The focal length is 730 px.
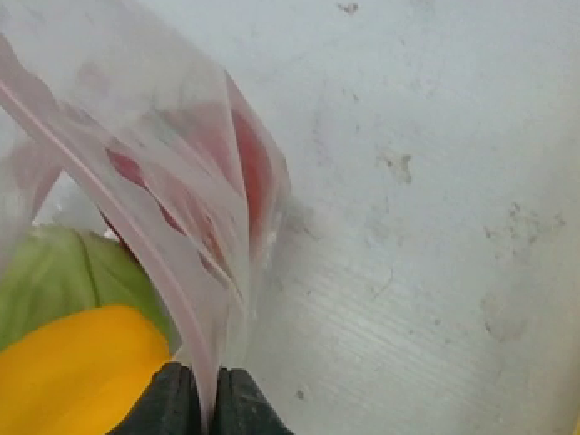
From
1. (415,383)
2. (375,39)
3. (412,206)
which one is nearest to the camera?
(415,383)

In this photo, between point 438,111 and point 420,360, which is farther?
point 438,111

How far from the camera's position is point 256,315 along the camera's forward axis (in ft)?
1.221

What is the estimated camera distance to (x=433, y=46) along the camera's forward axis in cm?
40.4

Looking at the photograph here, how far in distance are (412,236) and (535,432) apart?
0.110 m

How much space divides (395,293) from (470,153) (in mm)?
82

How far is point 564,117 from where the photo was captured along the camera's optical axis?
385 millimetres

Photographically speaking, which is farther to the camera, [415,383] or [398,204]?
[398,204]

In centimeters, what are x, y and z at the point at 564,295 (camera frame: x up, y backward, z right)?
(-3.8, -36.0, 13.0)

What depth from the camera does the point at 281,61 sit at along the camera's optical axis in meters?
0.411

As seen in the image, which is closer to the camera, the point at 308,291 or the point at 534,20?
the point at 308,291

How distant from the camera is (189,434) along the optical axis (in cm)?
10.6

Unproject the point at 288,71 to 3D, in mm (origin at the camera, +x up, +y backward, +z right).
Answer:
(79, -409, -2)

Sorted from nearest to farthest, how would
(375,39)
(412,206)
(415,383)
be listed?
(415,383), (412,206), (375,39)

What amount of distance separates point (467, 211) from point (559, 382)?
9.3 cm

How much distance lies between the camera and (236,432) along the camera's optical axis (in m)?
0.097

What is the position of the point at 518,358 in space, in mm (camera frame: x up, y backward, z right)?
(-68, -353, 108)

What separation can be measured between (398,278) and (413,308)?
0.017 m

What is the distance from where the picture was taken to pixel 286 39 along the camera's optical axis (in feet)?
1.361

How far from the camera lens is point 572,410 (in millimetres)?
344

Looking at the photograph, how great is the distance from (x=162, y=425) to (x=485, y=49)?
344mm

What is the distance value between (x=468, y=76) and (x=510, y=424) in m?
0.178

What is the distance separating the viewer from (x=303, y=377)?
0.361m
